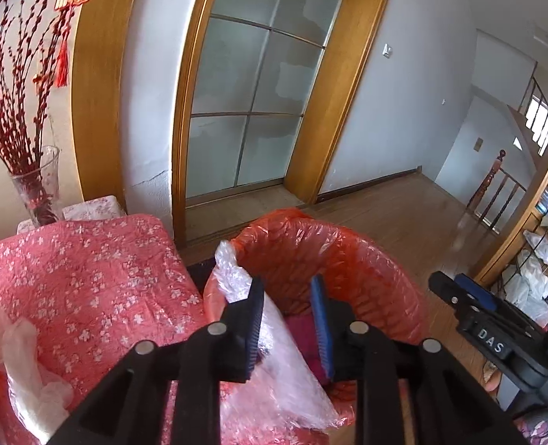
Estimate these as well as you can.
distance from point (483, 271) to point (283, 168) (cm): 184
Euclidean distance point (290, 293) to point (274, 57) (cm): 124
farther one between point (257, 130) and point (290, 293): point (257, 130)
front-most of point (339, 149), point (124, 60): point (124, 60)
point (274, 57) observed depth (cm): 111
